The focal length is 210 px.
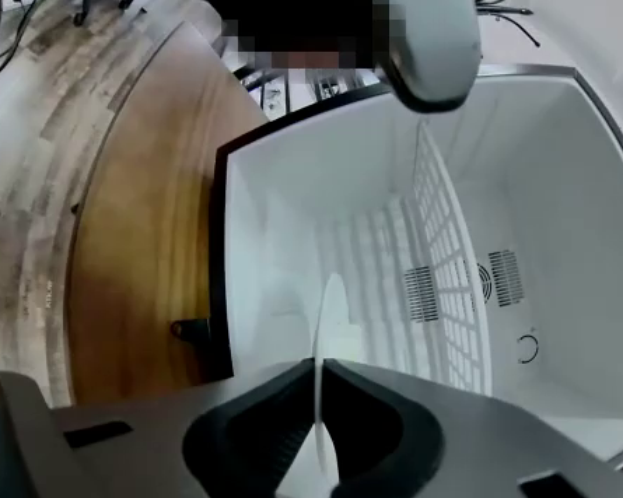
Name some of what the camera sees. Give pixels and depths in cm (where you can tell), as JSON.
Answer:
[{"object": "thin white disc", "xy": [324, 307]}, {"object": "wooden tabletop", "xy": [135, 259], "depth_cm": 16.0}, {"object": "open fridge", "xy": [567, 174]}]

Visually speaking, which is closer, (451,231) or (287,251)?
(451,231)

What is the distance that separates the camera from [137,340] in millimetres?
145

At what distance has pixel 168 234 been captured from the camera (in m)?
0.199

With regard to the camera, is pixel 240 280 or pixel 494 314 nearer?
pixel 240 280

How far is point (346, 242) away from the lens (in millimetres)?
395

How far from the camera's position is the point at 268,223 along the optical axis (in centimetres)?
28.0

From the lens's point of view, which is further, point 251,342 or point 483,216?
point 483,216

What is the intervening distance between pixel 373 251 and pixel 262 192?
0.219 m

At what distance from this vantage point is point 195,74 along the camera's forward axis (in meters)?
0.252

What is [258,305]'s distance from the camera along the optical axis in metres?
0.231

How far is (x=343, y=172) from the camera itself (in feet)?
0.951

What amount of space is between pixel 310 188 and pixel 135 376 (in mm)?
315

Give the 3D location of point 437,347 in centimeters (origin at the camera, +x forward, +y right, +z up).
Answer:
(29.8, 20.7, -16.3)

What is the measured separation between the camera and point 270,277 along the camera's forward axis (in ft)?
0.866

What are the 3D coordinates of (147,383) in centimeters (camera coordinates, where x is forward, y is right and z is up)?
(13.9, -14.4, -11.8)

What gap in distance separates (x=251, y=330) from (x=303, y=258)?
0.576 feet

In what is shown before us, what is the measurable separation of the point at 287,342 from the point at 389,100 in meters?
0.306
